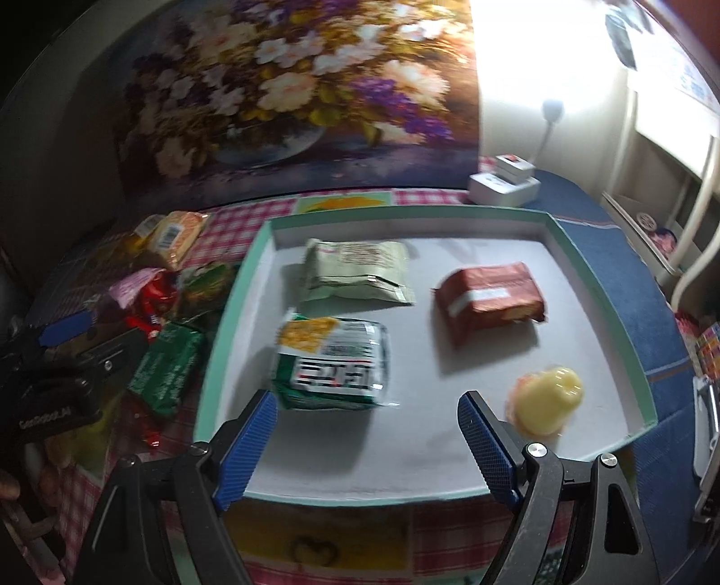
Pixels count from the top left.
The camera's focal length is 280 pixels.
In order to be centred horizontally, the flower painting would have to be shifted to the right.
Sliding the flower painting over to the pale green packet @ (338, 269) would move it in the image in this vertical direction: down.
